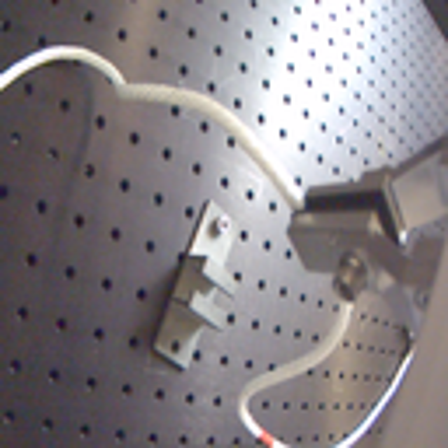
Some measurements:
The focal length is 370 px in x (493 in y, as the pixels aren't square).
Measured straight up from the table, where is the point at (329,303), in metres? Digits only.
0.000
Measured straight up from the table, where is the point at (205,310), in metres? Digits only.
0.028
